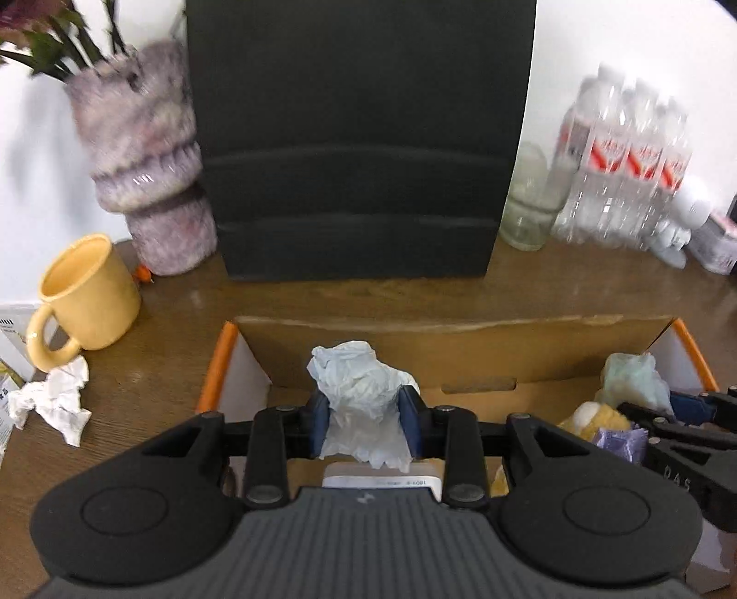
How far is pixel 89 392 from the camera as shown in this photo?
0.230 meters

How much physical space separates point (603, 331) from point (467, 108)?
187mm

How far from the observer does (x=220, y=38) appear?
0.171 meters

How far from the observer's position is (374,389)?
0.144 metres

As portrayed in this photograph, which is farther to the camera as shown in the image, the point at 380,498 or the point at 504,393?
the point at 504,393

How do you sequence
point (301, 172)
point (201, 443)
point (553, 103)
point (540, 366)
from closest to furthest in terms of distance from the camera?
point (201, 443), point (540, 366), point (301, 172), point (553, 103)

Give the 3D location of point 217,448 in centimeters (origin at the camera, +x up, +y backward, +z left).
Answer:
(-3.7, -8.1, 4.0)

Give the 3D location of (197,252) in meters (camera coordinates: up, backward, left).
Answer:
(0.060, -0.333, 0.181)

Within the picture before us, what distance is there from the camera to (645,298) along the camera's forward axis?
0.307 meters

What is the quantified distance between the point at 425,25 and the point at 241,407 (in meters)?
0.275

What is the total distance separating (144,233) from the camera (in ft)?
0.956

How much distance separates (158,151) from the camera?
0.766ft

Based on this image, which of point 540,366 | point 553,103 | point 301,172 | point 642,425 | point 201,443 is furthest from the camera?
point 553,103

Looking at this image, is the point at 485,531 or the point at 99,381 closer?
the point at 485,531

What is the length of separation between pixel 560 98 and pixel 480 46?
0.191 meters

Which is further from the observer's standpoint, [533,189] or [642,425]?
[533,189]

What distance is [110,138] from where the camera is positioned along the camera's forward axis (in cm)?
20.2

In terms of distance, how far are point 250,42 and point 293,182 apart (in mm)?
120

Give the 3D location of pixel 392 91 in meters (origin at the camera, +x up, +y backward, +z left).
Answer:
(0.154, -0.208, -0.018)

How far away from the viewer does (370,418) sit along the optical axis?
140mm

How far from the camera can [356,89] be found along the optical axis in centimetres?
20.8

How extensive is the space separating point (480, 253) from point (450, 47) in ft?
0.610

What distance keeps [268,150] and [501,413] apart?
0.859 ft
